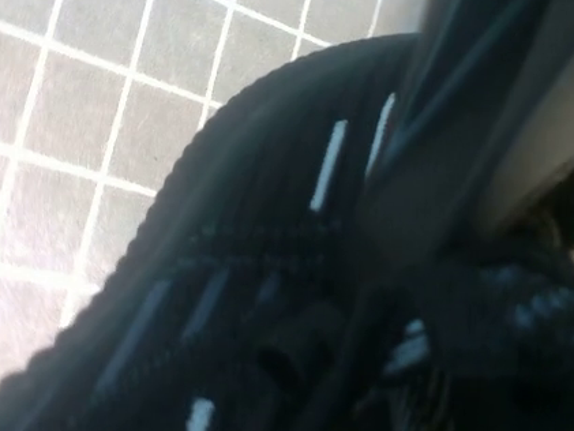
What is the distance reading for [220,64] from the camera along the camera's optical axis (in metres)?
0.39

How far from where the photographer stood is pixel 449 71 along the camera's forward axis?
0.462 feet

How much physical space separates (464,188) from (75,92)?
0.26 m

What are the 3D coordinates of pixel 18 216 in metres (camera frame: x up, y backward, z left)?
(0.000, -0.339, 0.113)

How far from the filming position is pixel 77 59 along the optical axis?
0.35 meters

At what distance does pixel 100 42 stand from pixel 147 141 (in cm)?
4.8

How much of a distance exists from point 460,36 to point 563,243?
37 mm

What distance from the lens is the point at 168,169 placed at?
0.37 metres

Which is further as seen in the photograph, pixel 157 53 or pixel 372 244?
pixel 157 53

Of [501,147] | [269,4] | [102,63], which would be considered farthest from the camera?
[269,4]

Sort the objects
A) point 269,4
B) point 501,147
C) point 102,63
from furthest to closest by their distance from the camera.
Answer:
point 269,4
point 102,63
point 501,147

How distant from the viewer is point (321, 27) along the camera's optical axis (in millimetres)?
414

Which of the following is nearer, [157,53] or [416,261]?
[416,261]

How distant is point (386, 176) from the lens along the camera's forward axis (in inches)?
5.70

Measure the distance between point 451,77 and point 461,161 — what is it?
0.053 ft

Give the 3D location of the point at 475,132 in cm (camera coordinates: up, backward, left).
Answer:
(1.3, -13.6, -3.0)

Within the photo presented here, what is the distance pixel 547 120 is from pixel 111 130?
0.27 metres

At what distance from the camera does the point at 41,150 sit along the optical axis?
0.34 m

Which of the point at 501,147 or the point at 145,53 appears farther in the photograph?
the point at 145,53

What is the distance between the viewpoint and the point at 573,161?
0.12 metres

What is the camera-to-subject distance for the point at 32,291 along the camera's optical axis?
1.127 feet

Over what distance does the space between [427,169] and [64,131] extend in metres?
0.24

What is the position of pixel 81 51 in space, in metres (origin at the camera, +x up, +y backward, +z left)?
(0.072, -0.351, 0.090)
